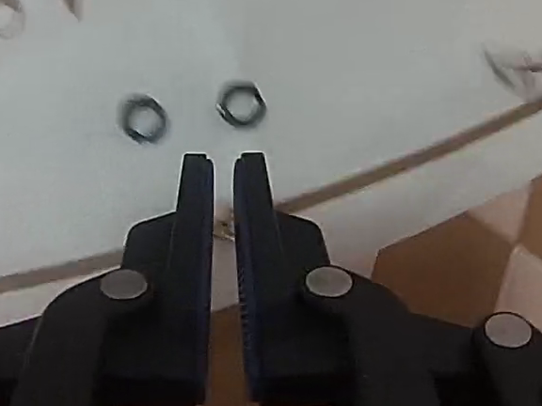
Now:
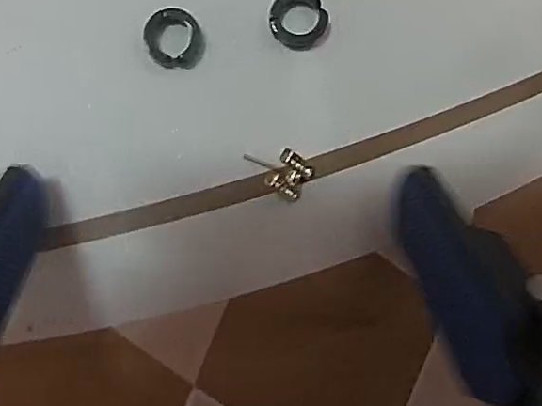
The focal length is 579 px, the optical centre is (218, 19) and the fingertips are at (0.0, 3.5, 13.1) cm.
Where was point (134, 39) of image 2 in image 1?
[110, 119]
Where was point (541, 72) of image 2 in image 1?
[435, 143]
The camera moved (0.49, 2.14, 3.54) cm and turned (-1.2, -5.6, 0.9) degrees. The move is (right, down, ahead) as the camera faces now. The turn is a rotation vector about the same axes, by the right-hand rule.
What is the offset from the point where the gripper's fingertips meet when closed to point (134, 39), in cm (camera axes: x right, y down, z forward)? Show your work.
In image 1: (110, 119)
Lens distortion: small
Corrected for the turn = (110, 119) rotated by (1.2, 5.6, -0.9) degrees = (169, 107)
Shift in y = 107 − 39 = 68 px
Pixels from centre = 107 − 19 = 88 px
Depth = (focal length × move down − pixels from centre × move ahead) / shift = (579 × 2.14 − 88 × 3.54) / 68 = (1239.06 − 311.52) / 68 = 927.54 / 68 = 13.6 cm
Right of the camera = (x − centre x) × depth / focal length = (134 − 218) × 13.6 / 579 = -2.0 cm
Down from the camera = (y − centre y) × depth / focal length = (39 − 19) × 13.6 / 579 = 0.5 cm
From the fingertips = (right, down, depth) − fingertips = (-2.0, 0.5, 13.6) − (0.0, 3.5, 13.1) = (-2.0, -3.0, 0.5) cm
If I closed now, would that point be between the fingertips? no
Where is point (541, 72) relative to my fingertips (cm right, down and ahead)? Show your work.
In image 1: (435, 143)
Lens distortion: too large to triangulate
Depth ≈ 13.1 cm
Right of the camera ≈ 8.3 cm
Down from the camera ≈ 1.4 cm
From the fingertips = (right, down, depth) − fingertips = (8.3, 1.4, 13.1) − (0.0, 3.5, 13.1) = (8.3, -2.1, 0.0) cm
If I closed now, would that point be between the fingertips? no
